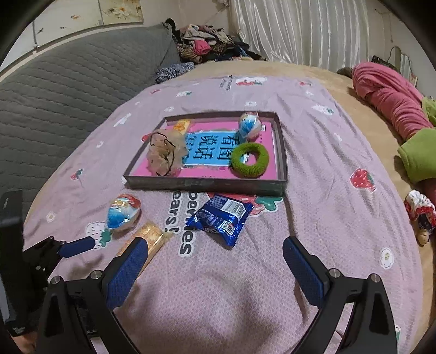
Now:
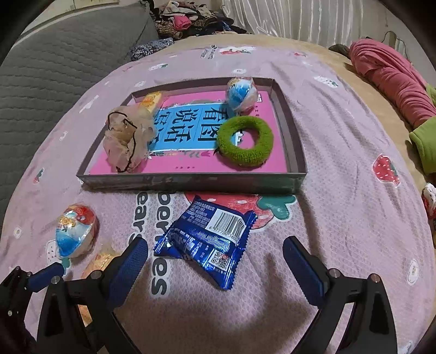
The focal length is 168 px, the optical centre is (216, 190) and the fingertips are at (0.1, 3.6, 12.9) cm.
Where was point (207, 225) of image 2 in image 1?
[221, 208]
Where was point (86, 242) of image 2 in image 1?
[132, 220]
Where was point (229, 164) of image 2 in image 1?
[238, 175]
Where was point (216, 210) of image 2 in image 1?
[228, 200]
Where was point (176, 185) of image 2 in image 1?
[201, 187]
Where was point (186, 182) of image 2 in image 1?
[209, 186]
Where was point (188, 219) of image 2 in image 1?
[210, 204]
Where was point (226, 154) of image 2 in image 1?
[236, 169]
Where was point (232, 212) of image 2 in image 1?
[237, 201]
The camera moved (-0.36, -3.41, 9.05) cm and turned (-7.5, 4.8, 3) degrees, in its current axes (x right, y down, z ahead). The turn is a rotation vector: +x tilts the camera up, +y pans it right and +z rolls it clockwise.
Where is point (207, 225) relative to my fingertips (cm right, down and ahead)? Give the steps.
Same point in image 1: (221, 208)
Lens distortion: small
Corrected for the turn = (221, 208) rotated by (7.5, -4.8, -3) degrees = (207, 186)
Shift in y = 186 - 225 = -39 px
Pixels from centre = 186 - 190 = -4 px
Depth = (focal length × move down - pixels from centre × move ahead) / shift = (168 × (-3.41) - (-4) × 9.05) / (-39) = (-572.88 - (-36.2)) / (-39) = -536.68 / (-39) = 13.8 cm
Right of the camera = (x - centre x) × depth / focal length = (207 - 216) × 13.8 / 168 = -0.7 cm
Down from the camera = (y - centre y) × depth / focal length = (225 - 190) × 13.8 / 168 = 2.9 cm
From the fingertips = (right, down, depth) - fingertips = (-0.7, 2.9, 13.8) - (0.1, 3.6, 12.9) = (-0.8, -0.7, 0.9) cm
Would closing now pinch that exact spot? maybe
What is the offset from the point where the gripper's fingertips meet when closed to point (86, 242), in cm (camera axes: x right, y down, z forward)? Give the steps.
Same point in image 1: (132, 220)
Lens distortion: too large to triangulate
Depth by eye ≈ 13.9 cm
Right of the camera ≈ -14.6 cm
Down from the camera ≈ 5.9 cm
From the fingertips = (right, down, depth) - fingertips = (-14.6, 5.9, 13.9) - (0.1, 3.6, 12.9) = (-14.7, 2.3, 1.0) cm
Would closing now pinch that exact spot? no
